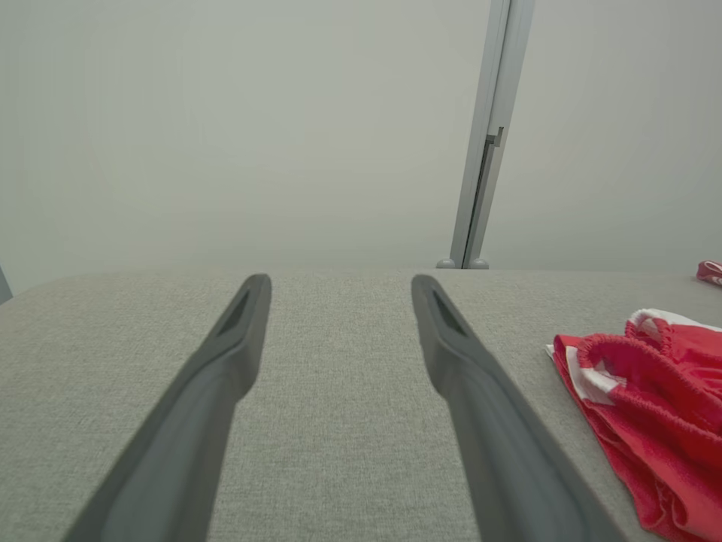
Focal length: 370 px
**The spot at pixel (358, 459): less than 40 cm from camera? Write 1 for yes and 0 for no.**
1

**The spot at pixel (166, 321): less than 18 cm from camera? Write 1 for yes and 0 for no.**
0

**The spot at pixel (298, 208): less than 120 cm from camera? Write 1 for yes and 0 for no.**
1

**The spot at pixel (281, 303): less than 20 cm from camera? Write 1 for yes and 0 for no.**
0

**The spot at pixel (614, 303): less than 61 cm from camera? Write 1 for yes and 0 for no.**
1

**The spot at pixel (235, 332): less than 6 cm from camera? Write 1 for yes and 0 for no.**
0

